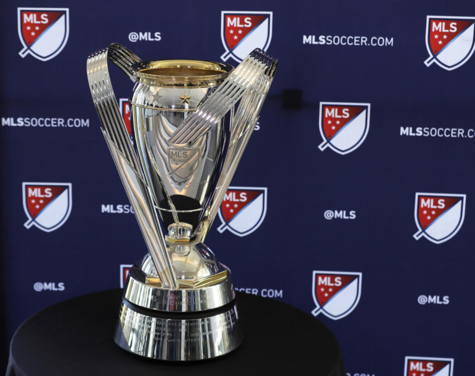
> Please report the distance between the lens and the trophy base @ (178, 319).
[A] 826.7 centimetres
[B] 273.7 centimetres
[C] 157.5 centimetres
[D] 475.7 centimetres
C
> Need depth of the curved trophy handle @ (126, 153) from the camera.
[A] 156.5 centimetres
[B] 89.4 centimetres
A
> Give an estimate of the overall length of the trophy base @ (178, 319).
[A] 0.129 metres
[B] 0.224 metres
B
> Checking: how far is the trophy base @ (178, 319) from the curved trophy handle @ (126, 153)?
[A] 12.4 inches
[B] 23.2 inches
A
